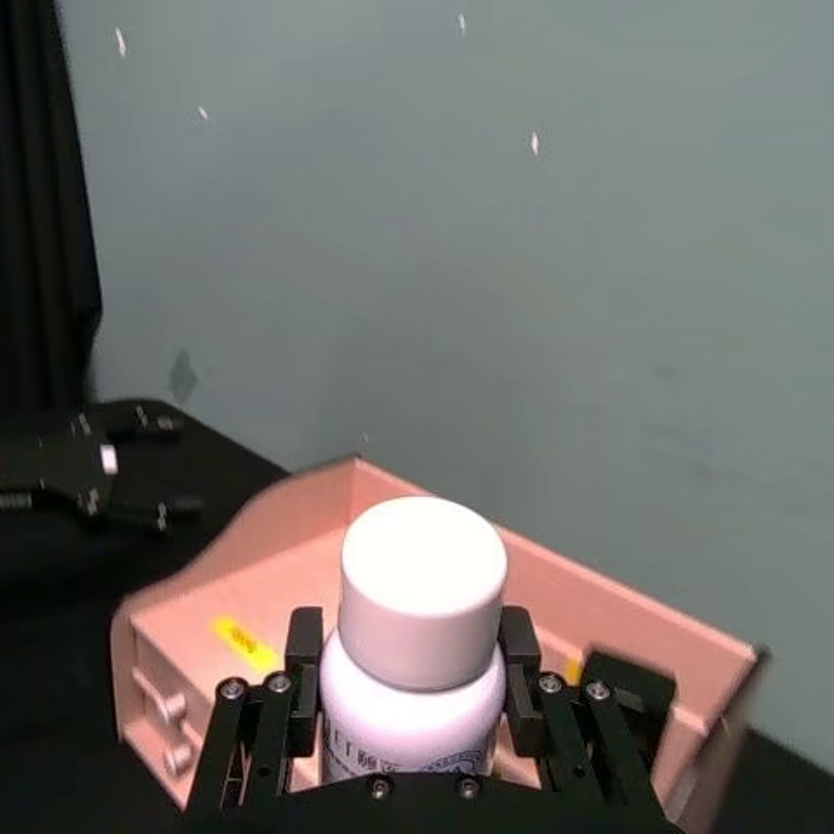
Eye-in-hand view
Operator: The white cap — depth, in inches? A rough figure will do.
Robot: Close to 5 inches.
